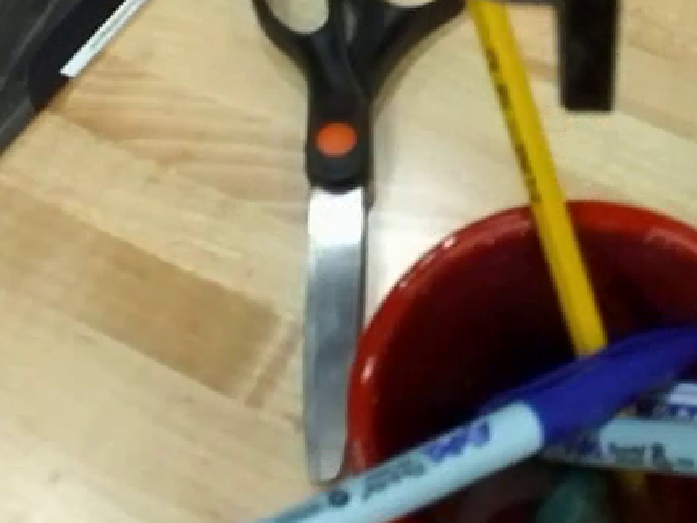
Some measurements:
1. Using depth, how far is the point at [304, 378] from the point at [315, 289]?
2.5 cm
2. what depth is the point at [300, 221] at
34.5 cm
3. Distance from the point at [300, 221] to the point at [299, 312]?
2.7 cm
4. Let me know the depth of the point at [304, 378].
32.7 cm
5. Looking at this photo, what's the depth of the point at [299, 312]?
33.4 cm
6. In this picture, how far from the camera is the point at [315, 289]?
33.6 cm
